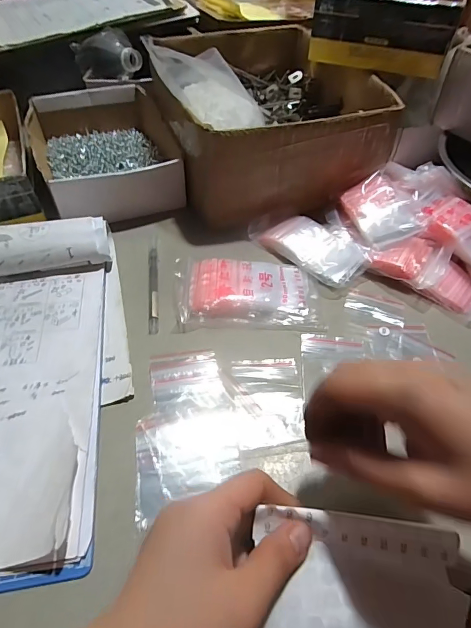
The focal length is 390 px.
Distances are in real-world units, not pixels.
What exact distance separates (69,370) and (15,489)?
0.327 feet

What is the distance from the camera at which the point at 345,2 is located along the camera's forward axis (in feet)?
1.599

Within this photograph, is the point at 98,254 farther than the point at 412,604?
Yes

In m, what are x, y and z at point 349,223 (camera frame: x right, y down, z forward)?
(0.137, -0.109, 0.473)

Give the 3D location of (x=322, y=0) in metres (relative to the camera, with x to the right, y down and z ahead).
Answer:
(0.109, -0.396, 0.495)

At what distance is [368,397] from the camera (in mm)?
200

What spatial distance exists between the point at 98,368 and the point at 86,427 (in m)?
0.056

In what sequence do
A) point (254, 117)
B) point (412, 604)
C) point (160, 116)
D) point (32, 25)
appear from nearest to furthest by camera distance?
point (412, 604) → point (254, 117) → point (160, 116) → point (32, 25)

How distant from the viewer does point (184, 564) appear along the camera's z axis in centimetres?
20.2

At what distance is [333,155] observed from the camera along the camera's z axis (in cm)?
45.5

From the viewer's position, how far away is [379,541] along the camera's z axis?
0.787ft

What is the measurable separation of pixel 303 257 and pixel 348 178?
0.133m

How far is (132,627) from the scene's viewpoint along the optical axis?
0.188 m

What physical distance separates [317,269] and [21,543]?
1.151 ft

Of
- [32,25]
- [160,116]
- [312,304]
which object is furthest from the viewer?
[32,25]

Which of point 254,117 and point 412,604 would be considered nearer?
point 412,604

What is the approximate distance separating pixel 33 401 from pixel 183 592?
0.206 m

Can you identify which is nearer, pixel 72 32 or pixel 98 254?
pixel 98 254

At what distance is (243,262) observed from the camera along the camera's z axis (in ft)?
1.405

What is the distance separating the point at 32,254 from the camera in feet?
1.304

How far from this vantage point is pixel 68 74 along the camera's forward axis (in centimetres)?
64.7

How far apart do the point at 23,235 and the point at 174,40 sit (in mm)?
413

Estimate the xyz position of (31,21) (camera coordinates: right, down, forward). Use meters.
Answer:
(-0.330, -0.473, 0.633)
